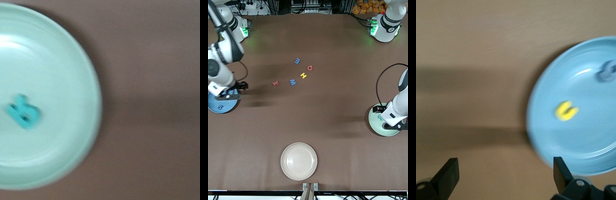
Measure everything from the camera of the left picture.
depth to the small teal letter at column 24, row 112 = 32.7 cm
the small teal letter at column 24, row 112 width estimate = 3.3 cm
